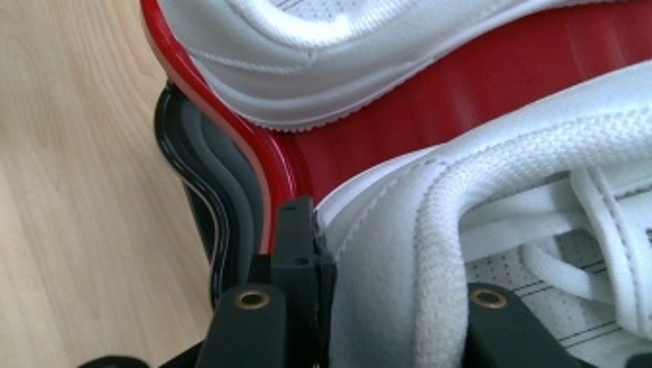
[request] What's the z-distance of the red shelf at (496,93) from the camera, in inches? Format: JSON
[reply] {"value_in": 7.4}
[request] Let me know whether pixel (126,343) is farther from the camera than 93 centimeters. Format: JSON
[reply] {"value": false}
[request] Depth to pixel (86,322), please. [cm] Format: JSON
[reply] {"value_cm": 42.2}
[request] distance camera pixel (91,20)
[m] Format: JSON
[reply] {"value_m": 0.473}
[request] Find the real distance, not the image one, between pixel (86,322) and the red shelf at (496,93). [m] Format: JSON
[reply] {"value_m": 0.442}
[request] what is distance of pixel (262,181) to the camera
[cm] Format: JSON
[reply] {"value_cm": 19.9}
